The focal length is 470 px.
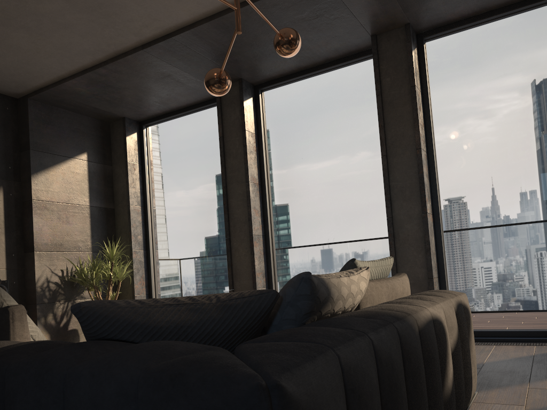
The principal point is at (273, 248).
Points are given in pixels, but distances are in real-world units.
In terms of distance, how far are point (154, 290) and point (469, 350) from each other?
16.5ft

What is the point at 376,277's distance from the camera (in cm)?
219

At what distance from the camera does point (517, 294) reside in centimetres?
421

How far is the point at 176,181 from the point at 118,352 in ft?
18.1

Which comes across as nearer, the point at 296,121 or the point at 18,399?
the point at 18,399

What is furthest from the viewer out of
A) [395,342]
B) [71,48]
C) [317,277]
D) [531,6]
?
[71,48]

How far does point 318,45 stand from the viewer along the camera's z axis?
4.74 m

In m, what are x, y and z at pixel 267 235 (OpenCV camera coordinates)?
(-0.07, -0.15, 5.49)

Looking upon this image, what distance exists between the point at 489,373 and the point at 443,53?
311 centimetres

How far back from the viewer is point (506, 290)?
14.0ft

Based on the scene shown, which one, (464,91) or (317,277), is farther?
(464,91)

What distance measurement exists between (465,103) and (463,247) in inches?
53.8

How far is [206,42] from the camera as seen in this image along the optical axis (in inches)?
178

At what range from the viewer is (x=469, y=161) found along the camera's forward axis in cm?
443

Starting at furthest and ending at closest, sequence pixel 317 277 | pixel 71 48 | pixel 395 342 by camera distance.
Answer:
1. pixel 71 48
2. pixel 317 277
3. pixel 395 342

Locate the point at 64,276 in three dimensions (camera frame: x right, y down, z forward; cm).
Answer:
(-254, 34, 572)

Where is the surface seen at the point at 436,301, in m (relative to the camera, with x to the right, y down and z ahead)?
(0.65, 0.21, 1.88)

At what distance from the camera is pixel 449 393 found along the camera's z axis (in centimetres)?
168

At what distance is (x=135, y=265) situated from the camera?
6.28m

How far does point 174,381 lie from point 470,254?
4.14 meters

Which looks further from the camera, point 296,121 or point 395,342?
point 296,121

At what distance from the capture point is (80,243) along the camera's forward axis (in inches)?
235

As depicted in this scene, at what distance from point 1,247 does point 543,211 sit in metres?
5.54
